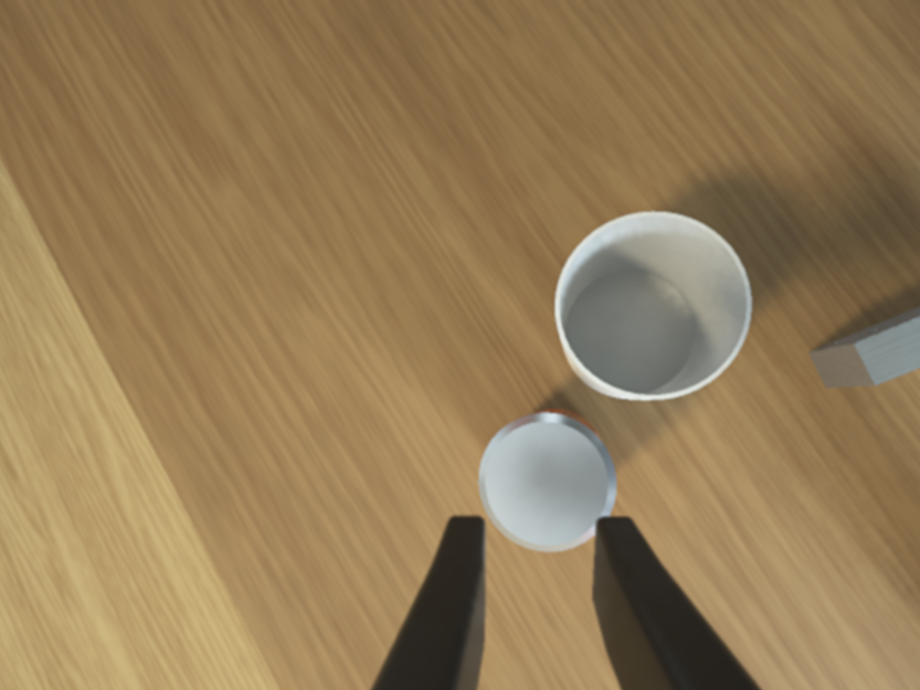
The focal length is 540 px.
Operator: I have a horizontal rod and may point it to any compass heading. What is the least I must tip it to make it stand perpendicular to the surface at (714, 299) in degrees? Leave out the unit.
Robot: 0
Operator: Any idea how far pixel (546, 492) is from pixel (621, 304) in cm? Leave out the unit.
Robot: 16.3
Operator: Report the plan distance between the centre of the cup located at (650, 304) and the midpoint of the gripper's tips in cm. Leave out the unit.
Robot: 9.4
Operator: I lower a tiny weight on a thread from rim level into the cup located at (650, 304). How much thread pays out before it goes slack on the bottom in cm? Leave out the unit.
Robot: 11.0
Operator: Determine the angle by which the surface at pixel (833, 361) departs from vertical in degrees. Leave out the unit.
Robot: 0
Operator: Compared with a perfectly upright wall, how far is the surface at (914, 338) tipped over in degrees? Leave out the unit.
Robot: 90
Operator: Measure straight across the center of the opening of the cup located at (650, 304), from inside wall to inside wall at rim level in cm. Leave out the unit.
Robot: 8.6
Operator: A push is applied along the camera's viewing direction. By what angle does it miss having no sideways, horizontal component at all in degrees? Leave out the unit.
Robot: 13
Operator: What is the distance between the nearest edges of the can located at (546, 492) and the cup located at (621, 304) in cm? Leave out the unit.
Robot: 2.0
